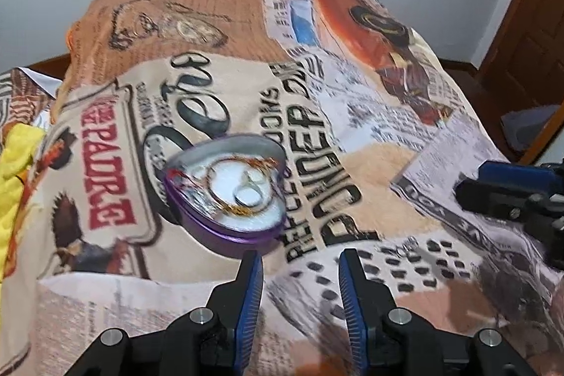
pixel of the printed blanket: (350,170)
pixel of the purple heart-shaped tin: (227,198)
